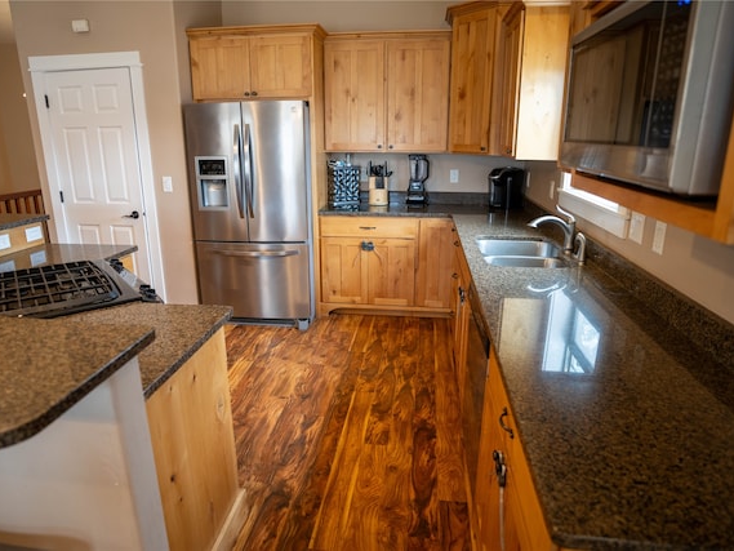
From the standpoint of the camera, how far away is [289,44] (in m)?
3.50

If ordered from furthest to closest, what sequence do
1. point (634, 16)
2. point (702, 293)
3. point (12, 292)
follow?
1. point (12, 292)
2. point (702, 293)
3. point (634, 16)

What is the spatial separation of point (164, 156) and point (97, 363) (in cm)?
326

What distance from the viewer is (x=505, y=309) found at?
1625 mm

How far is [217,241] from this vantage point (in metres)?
3.75

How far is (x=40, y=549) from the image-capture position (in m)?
1.21

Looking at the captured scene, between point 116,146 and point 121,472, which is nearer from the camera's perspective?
point 121,472

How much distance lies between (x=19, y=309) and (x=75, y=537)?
2.45ft

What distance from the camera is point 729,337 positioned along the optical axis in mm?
1219

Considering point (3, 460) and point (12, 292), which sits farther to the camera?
point (12, 292)

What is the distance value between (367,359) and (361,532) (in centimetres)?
150

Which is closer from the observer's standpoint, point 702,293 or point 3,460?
point 3,460

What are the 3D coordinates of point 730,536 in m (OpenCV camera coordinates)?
(0.52, 0.37, 0.69)

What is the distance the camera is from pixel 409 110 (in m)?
3.78

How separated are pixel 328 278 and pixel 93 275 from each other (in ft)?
7.13

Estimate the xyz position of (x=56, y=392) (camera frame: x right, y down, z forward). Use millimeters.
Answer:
(-465, 176, 712)

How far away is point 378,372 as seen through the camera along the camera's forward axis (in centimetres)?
311

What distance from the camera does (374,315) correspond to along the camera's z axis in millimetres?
4084

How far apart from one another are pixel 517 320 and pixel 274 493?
4.20ft

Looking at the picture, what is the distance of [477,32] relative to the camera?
3.38 metres

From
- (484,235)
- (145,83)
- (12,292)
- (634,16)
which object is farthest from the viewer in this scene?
(145,83)

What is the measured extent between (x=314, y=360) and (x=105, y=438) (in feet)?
7.45

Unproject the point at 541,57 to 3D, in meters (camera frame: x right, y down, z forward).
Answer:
(0.87, -1.09, 2.43)
